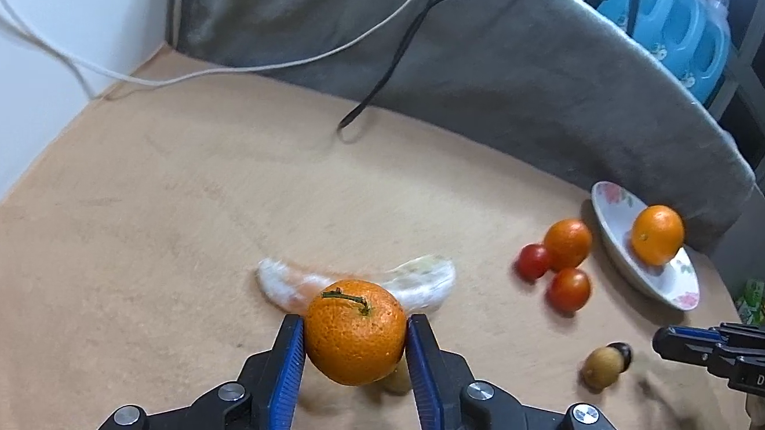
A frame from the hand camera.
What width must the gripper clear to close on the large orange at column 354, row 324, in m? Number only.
0.033
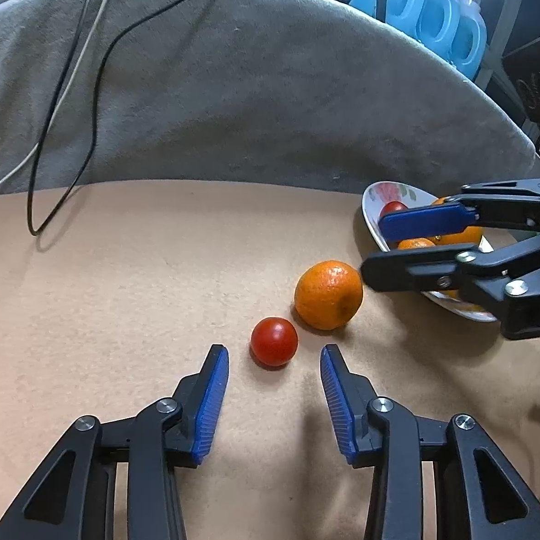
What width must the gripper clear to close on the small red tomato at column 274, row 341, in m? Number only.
0.024
